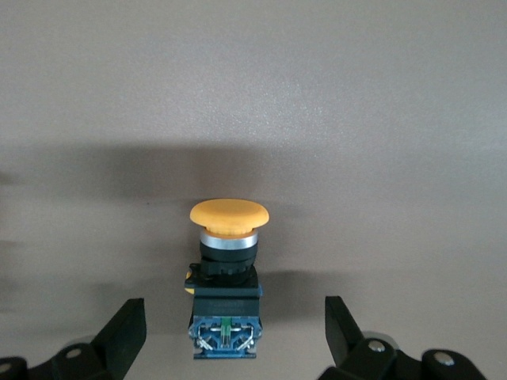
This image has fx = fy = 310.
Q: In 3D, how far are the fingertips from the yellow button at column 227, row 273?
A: 0.8 in
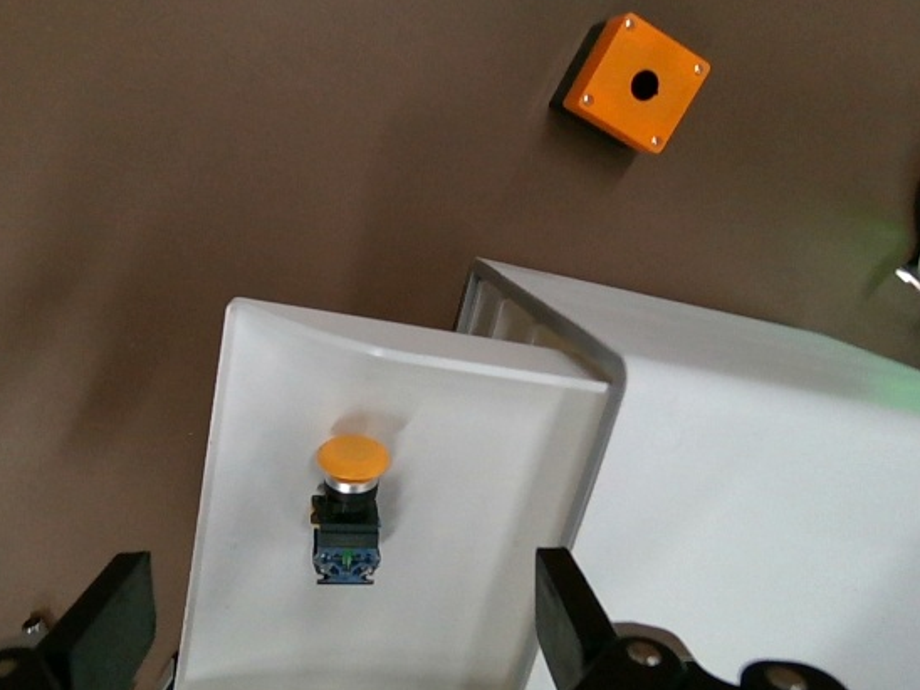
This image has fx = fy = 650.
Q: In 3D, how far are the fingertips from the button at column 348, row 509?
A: 7.6 in
